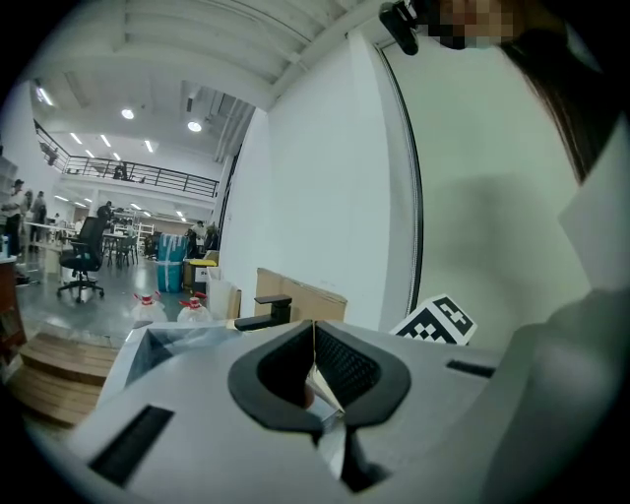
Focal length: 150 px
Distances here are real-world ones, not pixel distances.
Query: Straight-line distance, point [182, 204] to point [268, 230]?
Result: 606 cm
Query: Is point [409, 150] nearer the camera than point [265, 260], or is it the reverse?
Result: point [409, 150]
Query: From the camera, how far is point [209, 163]?
Result: 486 cm
Query: Report the depth value at point [330, 216].
Result: 44 cm
Query: I wonder if point [336, 146] is further away from the camera than point [268, 230]. Reply YES or NO.
Result: NO
